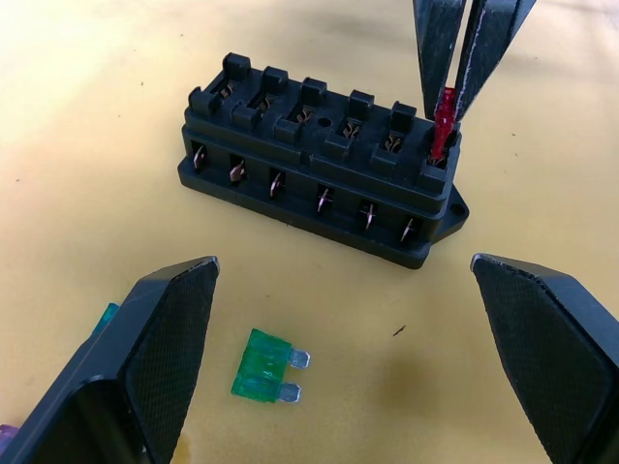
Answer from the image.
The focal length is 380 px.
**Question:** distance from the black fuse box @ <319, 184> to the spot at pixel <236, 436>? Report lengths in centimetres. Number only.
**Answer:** 8.0

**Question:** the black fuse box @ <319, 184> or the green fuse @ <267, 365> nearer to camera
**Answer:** green fuse

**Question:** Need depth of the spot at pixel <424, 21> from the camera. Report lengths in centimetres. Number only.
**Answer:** 10.1

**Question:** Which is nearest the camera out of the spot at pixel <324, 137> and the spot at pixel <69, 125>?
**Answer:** spot at pixel <324, 137>

